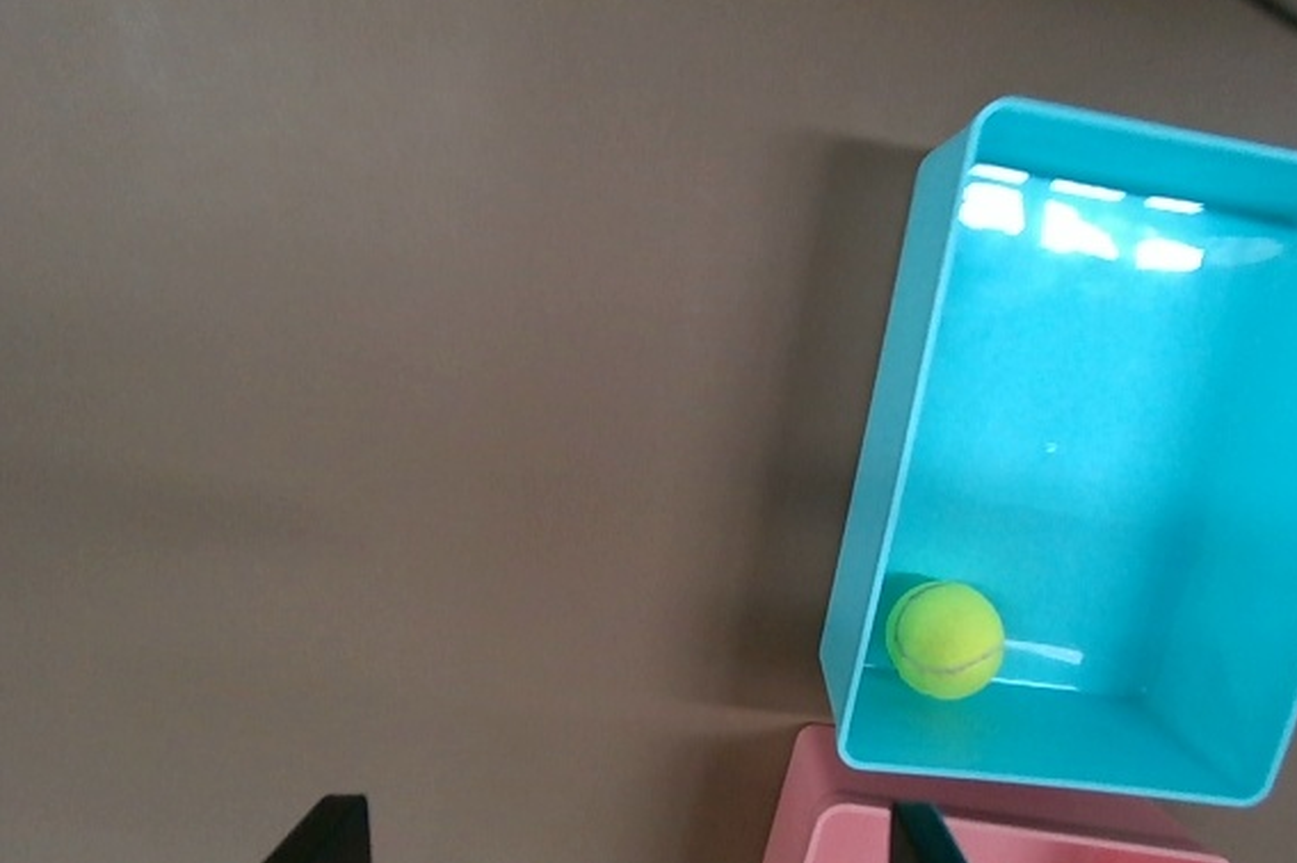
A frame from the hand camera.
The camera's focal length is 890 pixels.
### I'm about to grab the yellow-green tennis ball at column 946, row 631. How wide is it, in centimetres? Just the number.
6.5

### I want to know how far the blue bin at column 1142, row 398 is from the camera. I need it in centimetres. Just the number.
51.8

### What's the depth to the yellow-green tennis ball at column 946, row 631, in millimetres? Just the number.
495

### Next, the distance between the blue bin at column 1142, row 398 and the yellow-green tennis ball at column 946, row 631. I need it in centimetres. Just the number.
18.3

